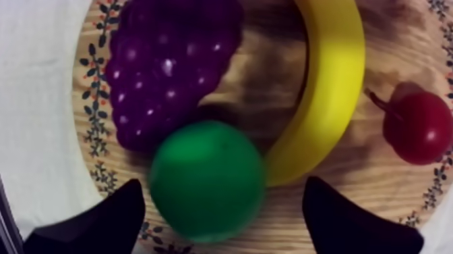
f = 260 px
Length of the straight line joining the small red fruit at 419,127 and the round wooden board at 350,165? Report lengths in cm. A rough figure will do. 6
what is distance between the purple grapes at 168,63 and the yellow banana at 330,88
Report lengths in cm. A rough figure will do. 8
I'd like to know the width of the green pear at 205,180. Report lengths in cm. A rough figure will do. 6
